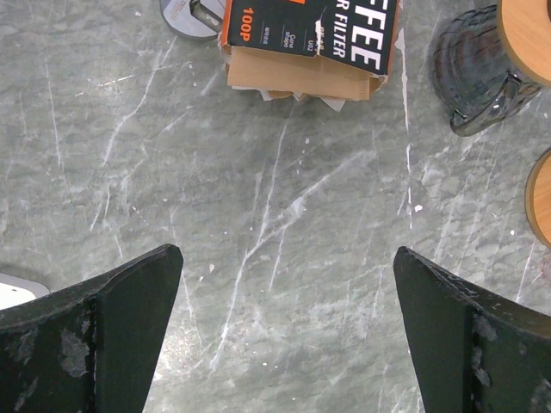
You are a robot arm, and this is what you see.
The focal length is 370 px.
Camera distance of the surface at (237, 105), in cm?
33.7
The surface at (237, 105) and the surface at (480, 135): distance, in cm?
24.7
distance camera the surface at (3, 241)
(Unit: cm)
31.7
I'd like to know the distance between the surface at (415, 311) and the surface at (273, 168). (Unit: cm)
23.9
